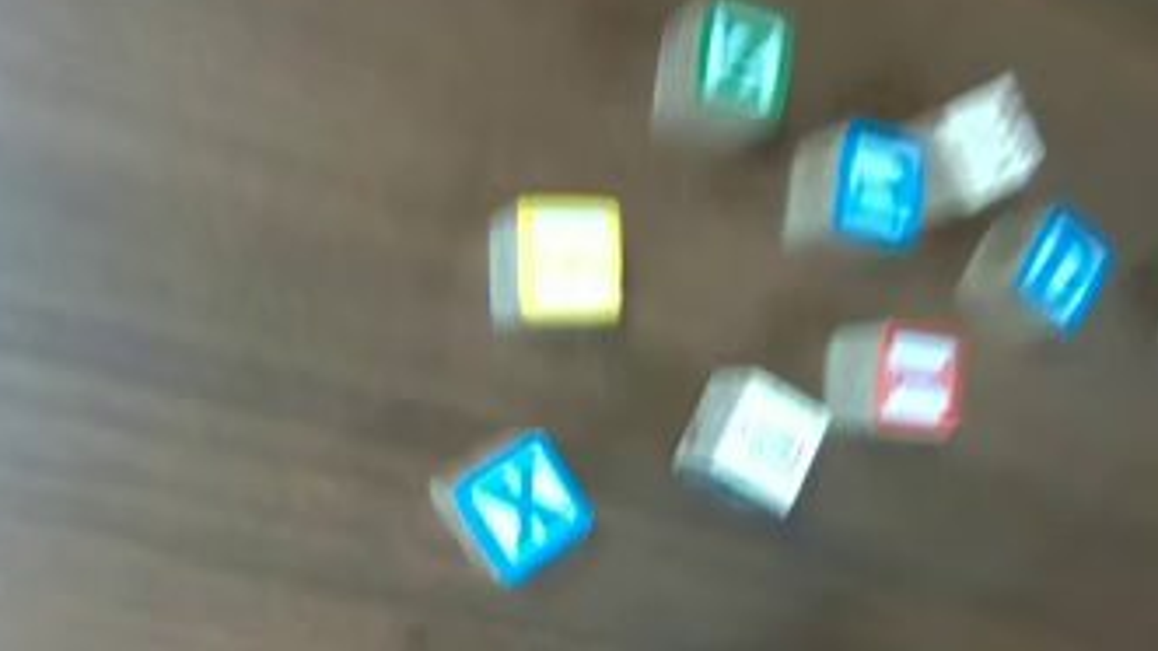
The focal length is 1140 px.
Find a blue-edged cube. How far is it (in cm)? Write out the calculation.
Location: (509, 498)
Opposite edges: (481, 454), (551, 563)
Size in pixels = √((551 − 481)² + (563 − 454)²) = 130 px
Real size ≈ 3.5 cm
Depth = focal length × real size / size in pixels = 1140 × 3.5 / 130 = 30.7 cm
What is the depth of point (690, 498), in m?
0.362
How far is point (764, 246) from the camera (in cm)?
37.8
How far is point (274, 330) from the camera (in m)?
0.321
